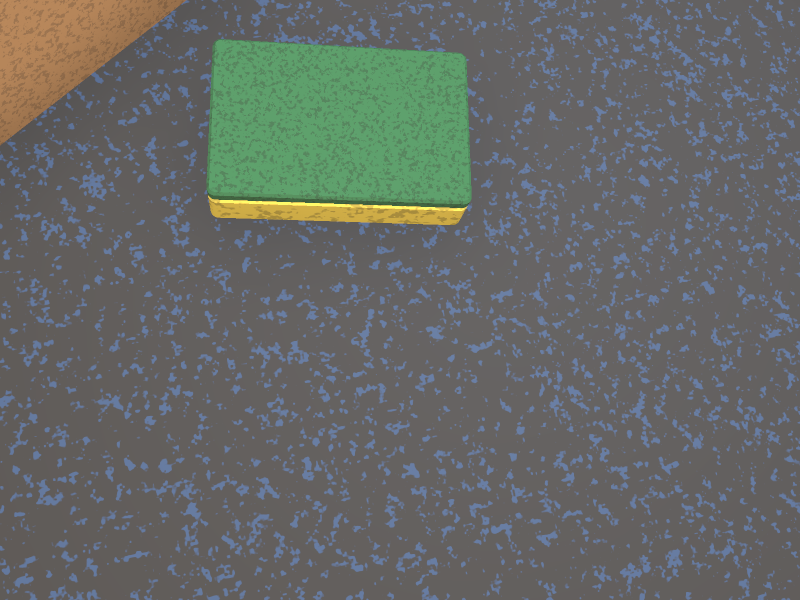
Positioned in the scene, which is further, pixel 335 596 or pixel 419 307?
pixel 419 307

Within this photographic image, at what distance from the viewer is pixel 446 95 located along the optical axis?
0.350 m

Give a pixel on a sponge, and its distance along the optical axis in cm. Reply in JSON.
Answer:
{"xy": [338, 133], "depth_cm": 34.0}

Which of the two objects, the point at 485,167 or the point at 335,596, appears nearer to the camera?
the point at 335,596

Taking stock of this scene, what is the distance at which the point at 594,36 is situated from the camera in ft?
1.300

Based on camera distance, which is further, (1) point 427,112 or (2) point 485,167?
(2) point 485,167

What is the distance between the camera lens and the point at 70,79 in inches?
13.85

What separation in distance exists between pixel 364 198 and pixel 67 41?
123 mm

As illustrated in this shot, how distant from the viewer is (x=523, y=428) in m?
0.346

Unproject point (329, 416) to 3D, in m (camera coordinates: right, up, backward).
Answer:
(-0.026, -0.043, -0.337)

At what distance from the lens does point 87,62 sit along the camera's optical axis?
0.352m

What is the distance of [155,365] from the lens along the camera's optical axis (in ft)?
1.095

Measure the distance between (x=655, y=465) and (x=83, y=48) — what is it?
0.271 meters

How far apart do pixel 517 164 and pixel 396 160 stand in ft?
0.201

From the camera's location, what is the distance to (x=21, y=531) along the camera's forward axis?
31.3 centimetres

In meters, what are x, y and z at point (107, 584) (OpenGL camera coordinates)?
(-0.101, -0.098, -0.312)

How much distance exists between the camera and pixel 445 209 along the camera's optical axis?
34.6 cm

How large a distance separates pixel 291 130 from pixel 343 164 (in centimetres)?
2.3
